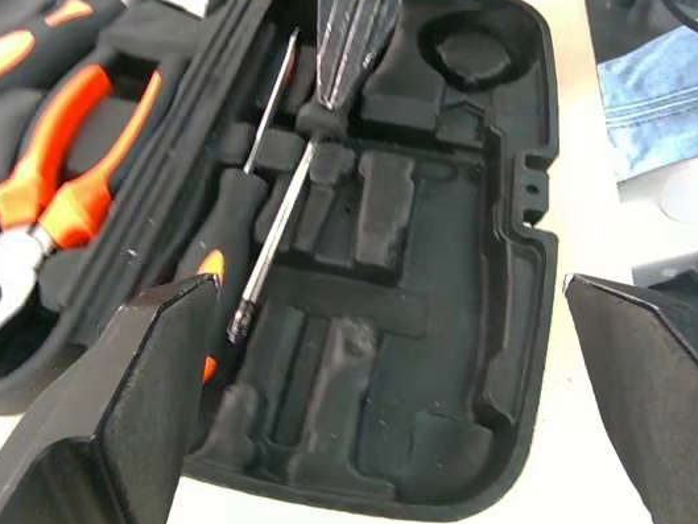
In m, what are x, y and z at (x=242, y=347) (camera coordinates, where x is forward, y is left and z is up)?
(0.178, 0.036, -0.029)

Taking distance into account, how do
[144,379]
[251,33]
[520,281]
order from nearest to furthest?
[144,379] → [520,281] → [251,33]

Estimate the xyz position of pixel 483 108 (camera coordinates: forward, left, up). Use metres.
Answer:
(0.235, -0.060, 0.069)

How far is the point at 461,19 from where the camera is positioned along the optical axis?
0.865 feet

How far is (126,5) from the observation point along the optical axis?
0.258 meters

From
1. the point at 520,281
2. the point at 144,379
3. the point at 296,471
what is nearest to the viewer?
the point at 144,379

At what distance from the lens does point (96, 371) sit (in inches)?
2.62

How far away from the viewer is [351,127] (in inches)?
9.18

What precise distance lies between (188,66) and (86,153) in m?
0.060

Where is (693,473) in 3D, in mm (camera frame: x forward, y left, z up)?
(63, -42, -26)

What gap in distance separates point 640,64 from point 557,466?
720 mm

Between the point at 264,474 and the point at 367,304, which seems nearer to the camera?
the point at 264,474

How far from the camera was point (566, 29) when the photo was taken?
29.2 centimetres

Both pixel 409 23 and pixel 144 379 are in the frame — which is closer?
pixel 144 379

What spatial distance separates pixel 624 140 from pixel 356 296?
729 mm

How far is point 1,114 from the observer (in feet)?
0.713

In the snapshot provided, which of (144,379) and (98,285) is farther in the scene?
(98,285)

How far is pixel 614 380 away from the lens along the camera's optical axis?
82 mm

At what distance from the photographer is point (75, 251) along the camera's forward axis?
0.610 feet

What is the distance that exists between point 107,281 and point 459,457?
0.130 metres

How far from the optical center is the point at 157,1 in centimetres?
26.0

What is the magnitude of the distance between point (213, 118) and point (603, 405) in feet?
0.594
